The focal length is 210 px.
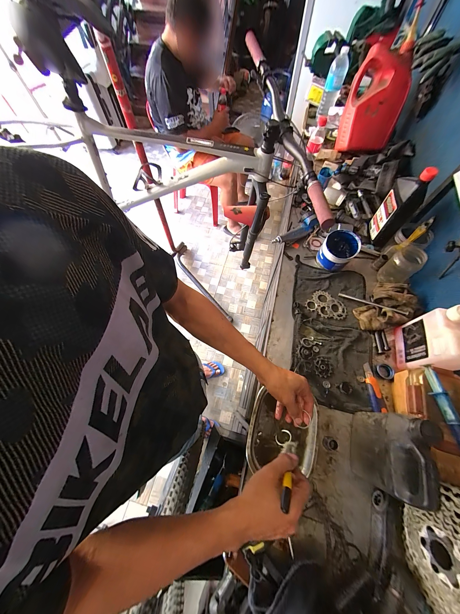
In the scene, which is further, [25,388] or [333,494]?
[333,494]

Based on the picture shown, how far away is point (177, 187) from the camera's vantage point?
2.705ft

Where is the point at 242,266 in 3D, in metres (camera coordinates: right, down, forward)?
(0.074, -0.231, 1.171)

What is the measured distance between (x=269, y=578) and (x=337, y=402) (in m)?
0.350

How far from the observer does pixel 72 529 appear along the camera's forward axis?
0.616ft

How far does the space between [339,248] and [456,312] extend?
0.336 m

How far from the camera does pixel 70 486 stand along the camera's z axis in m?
0.172

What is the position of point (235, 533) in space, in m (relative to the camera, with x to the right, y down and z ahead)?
(0.008, 0.324, 0.294)

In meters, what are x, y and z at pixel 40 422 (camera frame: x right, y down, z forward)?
(-0.140, 0.085, 0.151)

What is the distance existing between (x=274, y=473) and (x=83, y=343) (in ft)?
1.144

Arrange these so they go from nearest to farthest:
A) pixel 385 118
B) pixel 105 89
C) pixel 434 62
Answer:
1. pixel 434 62
2. pixel 385 118
3. pixel 105 89

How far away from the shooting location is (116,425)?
0.725 ft

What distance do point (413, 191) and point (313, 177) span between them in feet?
0.900

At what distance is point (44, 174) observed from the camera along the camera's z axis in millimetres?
181

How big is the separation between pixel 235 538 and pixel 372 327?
1.823ft

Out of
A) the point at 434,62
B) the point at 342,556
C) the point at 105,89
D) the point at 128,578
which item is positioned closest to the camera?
the point at 128,578

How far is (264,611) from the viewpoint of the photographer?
1.112 feet

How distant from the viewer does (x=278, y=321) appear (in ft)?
2.006

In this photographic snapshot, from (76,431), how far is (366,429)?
0.509 m

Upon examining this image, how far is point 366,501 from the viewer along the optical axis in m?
0.430

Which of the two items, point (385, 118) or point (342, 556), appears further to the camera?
point (385, 118)

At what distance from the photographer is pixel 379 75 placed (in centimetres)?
75.3

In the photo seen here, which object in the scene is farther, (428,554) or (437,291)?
(437,291)
